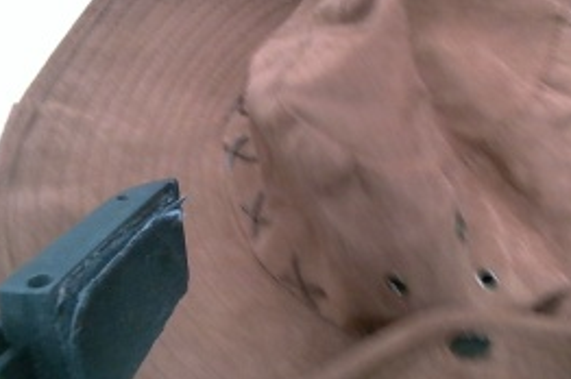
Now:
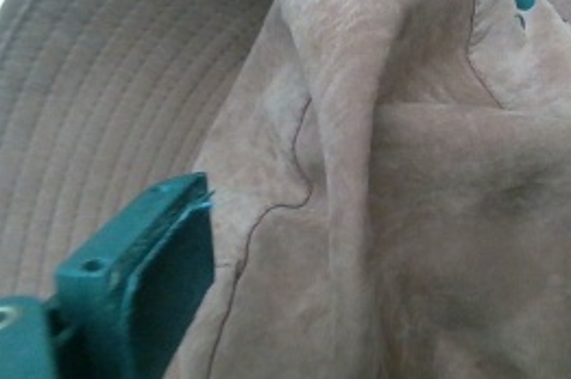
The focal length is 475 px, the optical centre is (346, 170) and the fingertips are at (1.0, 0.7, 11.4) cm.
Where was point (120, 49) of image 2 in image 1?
out of view
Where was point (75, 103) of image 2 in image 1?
[175, 12]
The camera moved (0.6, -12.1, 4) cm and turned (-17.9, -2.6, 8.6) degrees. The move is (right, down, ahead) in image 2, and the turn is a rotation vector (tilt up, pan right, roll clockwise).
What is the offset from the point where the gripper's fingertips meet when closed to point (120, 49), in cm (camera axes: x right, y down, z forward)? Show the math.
Same point in image 1: out of view, so can't triangulate
Depth by eye ~ 18.2 cm
Right of the camera = (x - centre x) * depth / focal length = (120 - 346) * 18.2 / 475 = -8.7 cm
Down from the camera = (y - centre y) * depth / focal length = (49 - 170) * 18.2 / 475 = -4.6 cm
From the fingertips = (right, down, depth) - fingertips = (-8.7, -4.6, 18.2) - (1.0, 0.7, 11.4) = (-9.7, -5.3, 6.8) cm
If I closed now, would that point be between the fingertips? no
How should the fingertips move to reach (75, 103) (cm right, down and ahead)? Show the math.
Same point in image 1: (175, 12)
Lens distortion: small
With the camera's turn undone = (175, 12) rotated by (17.9, 2.6, -8.6) degrees = (137, -141)
Parallax in y = -141 - 103 = -244 px
Pixels from centre = -141 - 170 = -311 px
Depth = (focal length * move down - pixels from centre * move ahead) / parallax = (475 * (-12.1) - (-311) * 4) / (-244) = (-5747.5 - (-1244)) / (-244) = -4503.5 / (-244) = 18.5 cm
Right of the camera = (x - centre x) * depth / focal length = (75 - 346) * 18.5 / 475 = -10.6 cm
Down from the camera = (y - centre y) * depth / focal length = (103 - 170) * 18.5 / 475 = -2.6 cm
From the fingertips = (right, down, depth) - fingertips = (-10.6, -2.6, 18.5) - (1.0, 0.7, 11.4) = (-11.6, -3.3, 7.1) cm
If I closed now, would that point be between the fingertips? no
